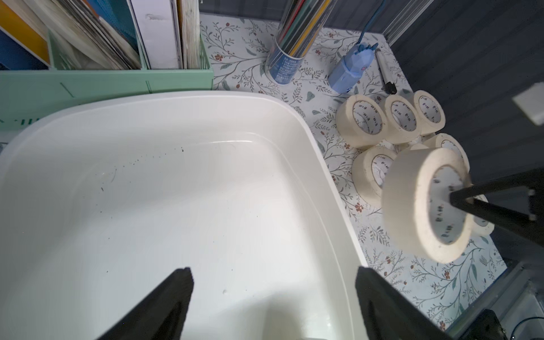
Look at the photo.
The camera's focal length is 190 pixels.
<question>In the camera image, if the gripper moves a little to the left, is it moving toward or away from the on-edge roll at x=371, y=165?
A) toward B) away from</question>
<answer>B</answer>
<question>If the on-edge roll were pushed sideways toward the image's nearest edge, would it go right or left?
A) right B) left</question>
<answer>A</answer>
